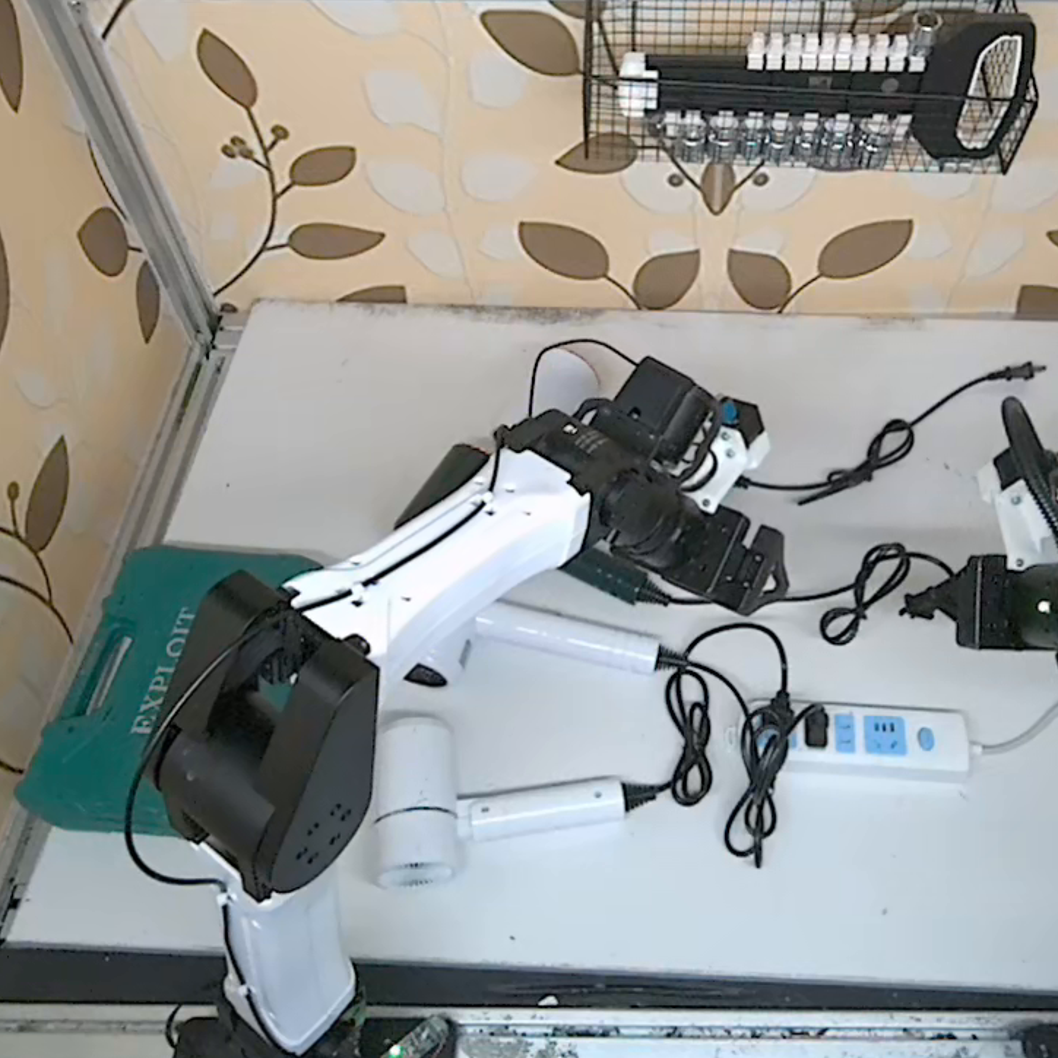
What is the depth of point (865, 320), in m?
1.234
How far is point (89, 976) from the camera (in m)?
0.816
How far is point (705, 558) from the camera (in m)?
0.772
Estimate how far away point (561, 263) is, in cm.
121.2
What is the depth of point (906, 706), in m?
0.902
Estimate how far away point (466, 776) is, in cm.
89.5
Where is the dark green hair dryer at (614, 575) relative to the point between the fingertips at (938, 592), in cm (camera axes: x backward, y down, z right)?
-12.3, 0.3, -26.2
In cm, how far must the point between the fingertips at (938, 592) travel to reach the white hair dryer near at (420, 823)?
44.1
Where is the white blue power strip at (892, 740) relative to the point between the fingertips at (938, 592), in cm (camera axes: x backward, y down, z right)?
-3.2, 12.7, -3.0
